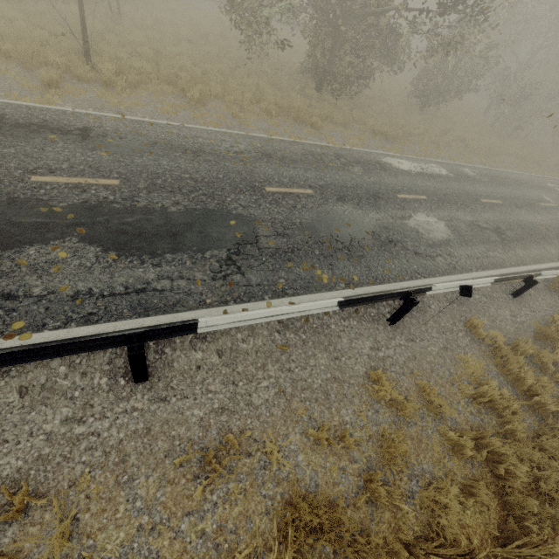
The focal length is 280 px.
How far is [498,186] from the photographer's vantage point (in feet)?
46.3

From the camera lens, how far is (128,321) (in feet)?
14.4

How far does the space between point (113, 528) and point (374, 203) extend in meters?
9.34

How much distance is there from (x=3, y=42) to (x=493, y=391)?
17362 mm

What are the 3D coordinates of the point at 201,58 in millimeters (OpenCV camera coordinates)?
(-3778, -10701, 13508)

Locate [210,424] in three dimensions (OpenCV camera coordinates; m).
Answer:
(-0.98, 2.04, 3.95)

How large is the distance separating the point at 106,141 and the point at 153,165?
1450mm

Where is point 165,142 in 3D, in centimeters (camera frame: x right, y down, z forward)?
(-322, -386, 790)

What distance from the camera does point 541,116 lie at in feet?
70.4

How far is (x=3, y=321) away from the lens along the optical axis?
3.87m

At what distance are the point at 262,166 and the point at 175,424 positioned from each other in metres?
7.29

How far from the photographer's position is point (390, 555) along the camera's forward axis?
144 inches

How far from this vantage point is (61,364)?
3.86 metres

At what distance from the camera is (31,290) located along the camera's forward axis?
4223 millimetres

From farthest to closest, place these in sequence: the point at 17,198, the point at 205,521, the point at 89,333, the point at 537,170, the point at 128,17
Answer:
the point at 537,170, the point at 128,17, the point at 17,198, the point at 89,333, the point at 205,521

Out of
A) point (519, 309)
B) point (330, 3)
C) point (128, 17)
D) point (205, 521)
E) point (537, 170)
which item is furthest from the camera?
point (537, 170)

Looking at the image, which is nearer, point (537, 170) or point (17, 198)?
point (17, 198)

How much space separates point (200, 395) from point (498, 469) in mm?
5053

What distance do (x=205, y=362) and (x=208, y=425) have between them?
93cm

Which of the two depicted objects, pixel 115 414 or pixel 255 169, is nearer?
pixel 115 414

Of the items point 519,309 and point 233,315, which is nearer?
point 233,315

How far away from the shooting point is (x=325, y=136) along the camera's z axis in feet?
40.7

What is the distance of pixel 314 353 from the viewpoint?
516 centimetres
